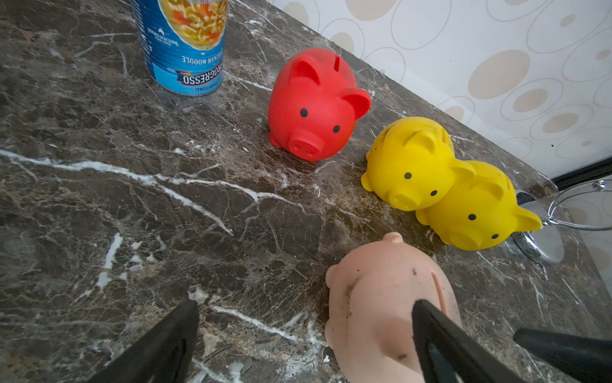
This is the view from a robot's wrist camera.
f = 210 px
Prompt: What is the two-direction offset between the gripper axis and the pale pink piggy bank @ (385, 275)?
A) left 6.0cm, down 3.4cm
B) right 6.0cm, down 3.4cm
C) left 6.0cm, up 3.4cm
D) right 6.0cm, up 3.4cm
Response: B

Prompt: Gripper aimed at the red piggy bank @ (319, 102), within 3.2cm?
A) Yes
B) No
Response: B

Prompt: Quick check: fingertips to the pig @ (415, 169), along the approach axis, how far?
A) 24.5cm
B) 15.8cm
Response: B

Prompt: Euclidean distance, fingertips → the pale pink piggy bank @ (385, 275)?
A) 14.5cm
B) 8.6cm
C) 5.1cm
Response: B

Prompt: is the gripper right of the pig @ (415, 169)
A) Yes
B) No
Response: B

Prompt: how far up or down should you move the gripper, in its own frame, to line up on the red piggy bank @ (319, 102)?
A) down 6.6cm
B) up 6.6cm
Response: B

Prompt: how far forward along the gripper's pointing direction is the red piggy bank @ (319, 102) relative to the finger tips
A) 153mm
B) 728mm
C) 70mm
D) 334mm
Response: A

